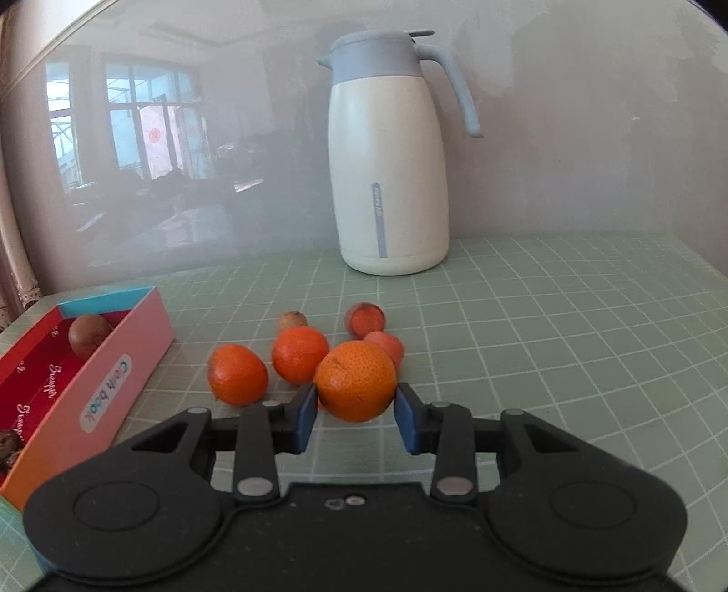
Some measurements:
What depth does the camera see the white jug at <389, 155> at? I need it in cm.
Depth: 30.4cm.

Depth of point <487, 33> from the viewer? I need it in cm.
The depth is 31.7cm.

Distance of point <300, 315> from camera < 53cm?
yes

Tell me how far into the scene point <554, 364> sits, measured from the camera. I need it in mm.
211mm or so.

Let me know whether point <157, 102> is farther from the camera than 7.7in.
yes

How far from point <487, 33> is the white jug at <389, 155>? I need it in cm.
About 26.8cm apart.

